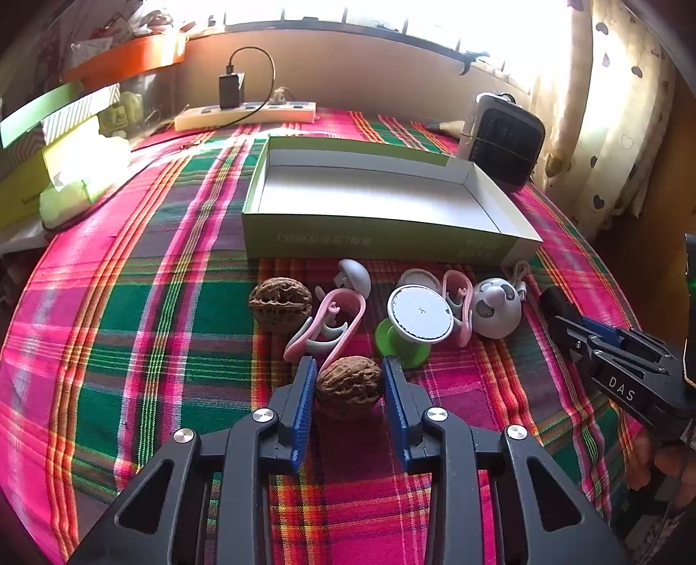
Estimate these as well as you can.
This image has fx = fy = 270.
Estimate the camera's range to point (134, 327).
12.4cm
i need the depth for point (184, 163)
24.9cm
Estimate how far point (134, 327) lies from point (378, 100) in the physical scene.
64.9cm
Which is nearest the camera out of point (378, 100) and point (363, 206)?
point (363, 206)
Distance, point (299, 169) to point (184, 163)?
14.8cm
Along the viewing direction, how far away is point (299, 169)?
25.3cm
Give me the range from the camera to point (436, 157).
26.6cm
